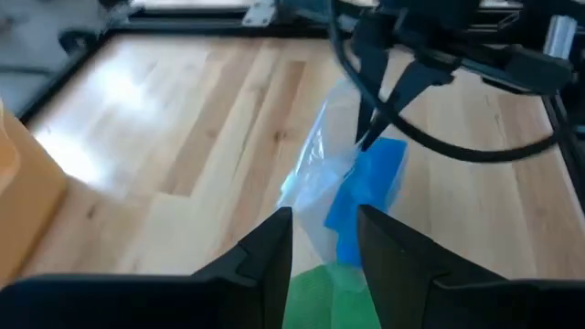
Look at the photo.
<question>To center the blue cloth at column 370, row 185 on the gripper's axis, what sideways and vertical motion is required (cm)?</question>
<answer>right by 5.4 cm, then down by 4.5 cm</answer>
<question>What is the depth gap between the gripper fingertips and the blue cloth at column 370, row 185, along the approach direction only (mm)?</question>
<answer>133 mm</answer>
